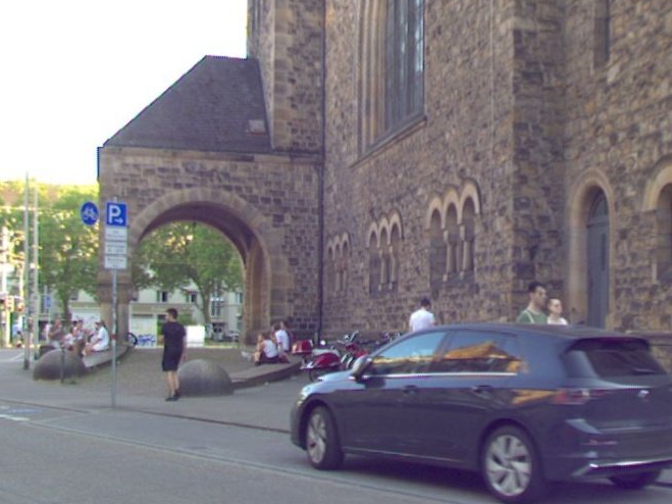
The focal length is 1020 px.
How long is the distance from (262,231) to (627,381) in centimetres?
2592

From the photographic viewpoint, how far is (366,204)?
28202 mm

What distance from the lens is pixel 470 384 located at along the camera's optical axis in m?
8.44

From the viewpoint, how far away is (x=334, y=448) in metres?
9.88

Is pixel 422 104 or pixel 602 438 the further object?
pixel 422 104

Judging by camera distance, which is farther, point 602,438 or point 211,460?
point 211,460

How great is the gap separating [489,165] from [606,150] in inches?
114

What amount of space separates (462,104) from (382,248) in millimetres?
6759

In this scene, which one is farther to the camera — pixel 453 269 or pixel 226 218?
pixel 226 218

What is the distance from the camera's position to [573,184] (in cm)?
1800

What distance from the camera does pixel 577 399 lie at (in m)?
7.72

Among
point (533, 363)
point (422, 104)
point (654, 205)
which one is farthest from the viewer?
point (422, 104)

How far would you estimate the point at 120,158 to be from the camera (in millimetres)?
32525

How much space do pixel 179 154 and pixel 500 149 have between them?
1630 cm

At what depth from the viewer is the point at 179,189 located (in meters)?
32.9

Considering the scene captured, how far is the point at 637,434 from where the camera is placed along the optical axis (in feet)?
25.5

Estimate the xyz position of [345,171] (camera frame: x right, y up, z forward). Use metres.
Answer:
(0.34, 2.34, 30.79)

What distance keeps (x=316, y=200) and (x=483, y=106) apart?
14.5 metres

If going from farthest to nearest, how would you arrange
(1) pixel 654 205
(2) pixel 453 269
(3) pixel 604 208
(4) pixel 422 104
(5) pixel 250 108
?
(5) pixel 250 108
(4) pixel 422 104
(2) pixel 453 269
(3) pixel 604 208
(1) pixel 654 205

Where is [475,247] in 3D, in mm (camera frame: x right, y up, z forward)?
(2869, 84, 20661)

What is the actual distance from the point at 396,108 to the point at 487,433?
20.6m

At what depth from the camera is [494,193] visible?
62.1ft

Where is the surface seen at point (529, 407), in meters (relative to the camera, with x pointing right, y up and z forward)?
(1.53, -1.19, 7.88)
